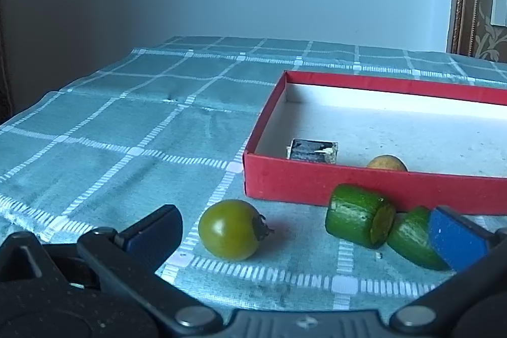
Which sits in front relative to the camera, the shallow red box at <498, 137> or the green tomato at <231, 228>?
green tomato
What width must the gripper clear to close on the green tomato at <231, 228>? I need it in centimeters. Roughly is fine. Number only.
3
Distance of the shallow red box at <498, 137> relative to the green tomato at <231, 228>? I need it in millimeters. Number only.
289
